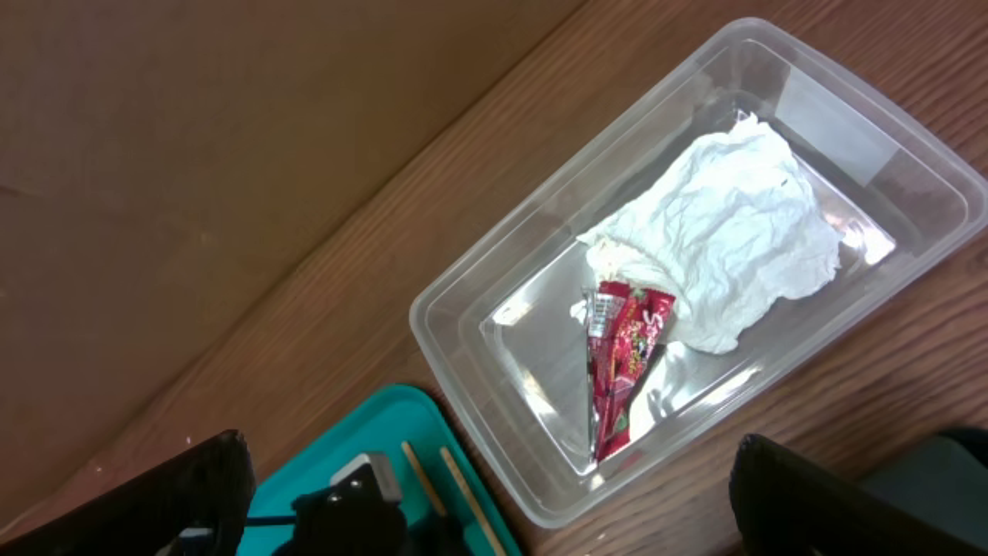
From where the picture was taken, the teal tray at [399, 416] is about 0.48 m away.
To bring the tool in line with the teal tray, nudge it left.
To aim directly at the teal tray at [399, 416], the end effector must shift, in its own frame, down.
